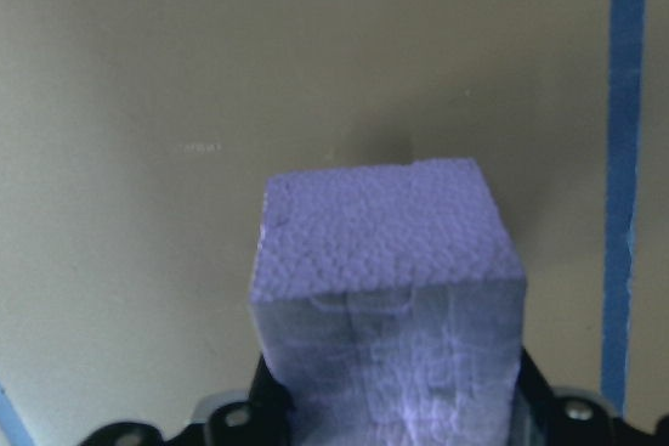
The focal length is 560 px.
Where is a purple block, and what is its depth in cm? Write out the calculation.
Location: (387, 282)
Edges: (251, 302), (522, 302)
Size in the image = 522 - 251 = 271 px
True size ~ 5.5 cm
Depth = focal length * true size / size in the image = 560 * 5.5 / 271 = 11.4 cm
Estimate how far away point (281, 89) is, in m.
0.169
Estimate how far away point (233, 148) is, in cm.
17.7
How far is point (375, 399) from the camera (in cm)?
12.2
